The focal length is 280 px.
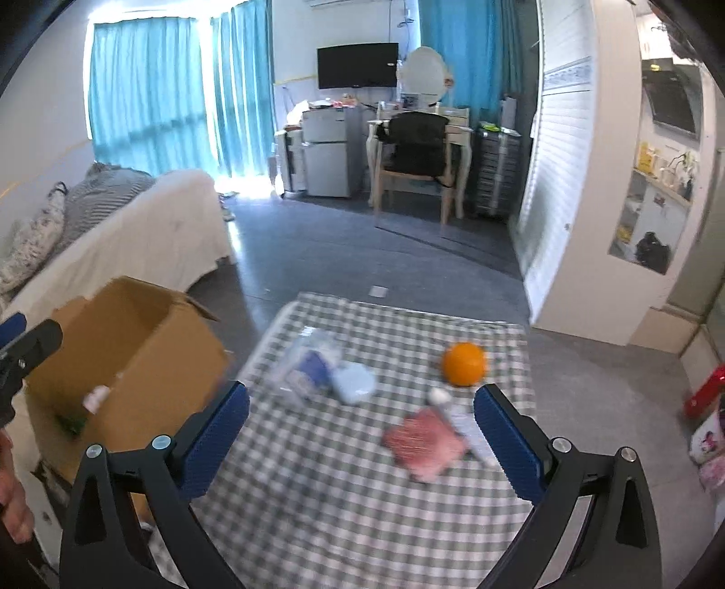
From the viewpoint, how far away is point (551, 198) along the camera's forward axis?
1.045 meters

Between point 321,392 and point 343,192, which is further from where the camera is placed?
point 343,192

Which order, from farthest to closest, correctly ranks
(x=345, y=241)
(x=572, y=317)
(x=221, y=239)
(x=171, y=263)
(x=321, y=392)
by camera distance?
(x=345, y=241)
(x=221, y=239)
(x=171, y=263)
(x=572, y=317)
(x=321, y=392)

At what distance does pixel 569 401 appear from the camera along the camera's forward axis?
0.793m

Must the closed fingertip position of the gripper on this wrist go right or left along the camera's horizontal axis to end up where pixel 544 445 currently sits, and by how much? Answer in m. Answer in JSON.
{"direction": "right", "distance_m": 0.053}

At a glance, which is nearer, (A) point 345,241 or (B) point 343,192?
(A) point 345,241

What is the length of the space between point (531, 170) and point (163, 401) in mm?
1886

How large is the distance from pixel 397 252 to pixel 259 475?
1.481 metres

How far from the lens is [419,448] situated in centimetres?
26.0

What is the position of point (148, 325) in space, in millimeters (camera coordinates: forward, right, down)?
(412, -400, 40)

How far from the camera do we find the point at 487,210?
1.910m

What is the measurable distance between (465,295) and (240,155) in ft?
9.879

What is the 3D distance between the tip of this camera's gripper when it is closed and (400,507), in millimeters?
184

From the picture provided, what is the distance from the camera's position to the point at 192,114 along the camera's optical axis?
7.212 feet

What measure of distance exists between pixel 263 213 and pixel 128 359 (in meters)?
2.066

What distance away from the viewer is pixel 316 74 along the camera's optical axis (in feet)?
6.309

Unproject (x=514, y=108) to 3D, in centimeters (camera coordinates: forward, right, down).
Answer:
(154.2, 118.6, -152.3)

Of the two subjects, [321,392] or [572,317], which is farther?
[572,317]

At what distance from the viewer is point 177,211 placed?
105.3cm

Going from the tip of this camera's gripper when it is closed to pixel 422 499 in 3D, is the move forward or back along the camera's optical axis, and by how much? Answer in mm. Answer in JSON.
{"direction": "forward", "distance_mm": 91}

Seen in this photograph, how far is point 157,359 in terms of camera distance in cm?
24.7

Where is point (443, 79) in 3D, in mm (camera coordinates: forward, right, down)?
(1622, 642, -1775)

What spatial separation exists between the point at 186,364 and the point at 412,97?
2.388m

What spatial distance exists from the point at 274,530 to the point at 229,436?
20.6cm

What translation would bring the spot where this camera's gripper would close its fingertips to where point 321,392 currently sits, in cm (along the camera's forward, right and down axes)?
(19.8, -5.0, 7.1)

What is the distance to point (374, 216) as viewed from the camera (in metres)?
2.012

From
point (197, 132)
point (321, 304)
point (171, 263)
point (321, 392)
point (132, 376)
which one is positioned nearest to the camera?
point (132, 376)
